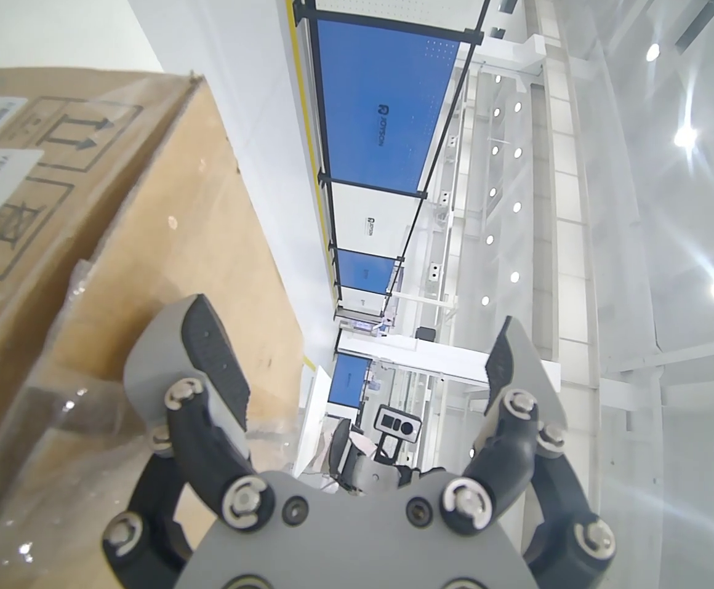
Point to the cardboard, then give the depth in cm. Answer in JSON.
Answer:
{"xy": [141, 226], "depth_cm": 9.1}

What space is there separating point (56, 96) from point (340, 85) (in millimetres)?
2549

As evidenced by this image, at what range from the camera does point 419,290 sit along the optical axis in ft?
22.810

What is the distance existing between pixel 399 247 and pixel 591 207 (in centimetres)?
390.2

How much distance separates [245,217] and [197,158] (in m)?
0.047

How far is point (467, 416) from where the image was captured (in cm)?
647.4

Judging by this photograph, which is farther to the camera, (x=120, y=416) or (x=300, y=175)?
(x=300, y=175)

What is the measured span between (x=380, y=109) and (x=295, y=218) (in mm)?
1126

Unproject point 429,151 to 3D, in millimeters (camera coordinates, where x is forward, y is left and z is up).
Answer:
(2533, -623, 1222)

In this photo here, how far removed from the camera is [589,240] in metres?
4.971

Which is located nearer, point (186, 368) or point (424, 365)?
point (186, 368)

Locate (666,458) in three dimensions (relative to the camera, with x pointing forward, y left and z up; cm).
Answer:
(340.5, -407.3, -215.9)

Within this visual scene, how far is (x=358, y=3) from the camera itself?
1.698m

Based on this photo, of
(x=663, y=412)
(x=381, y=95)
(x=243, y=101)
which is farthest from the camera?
(x=663, y=412)

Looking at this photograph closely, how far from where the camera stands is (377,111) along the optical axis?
2.305 m

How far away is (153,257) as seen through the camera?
0.098 metres

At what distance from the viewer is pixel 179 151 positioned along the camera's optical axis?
4.03 inches

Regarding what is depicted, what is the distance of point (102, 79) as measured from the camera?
0.334 feet
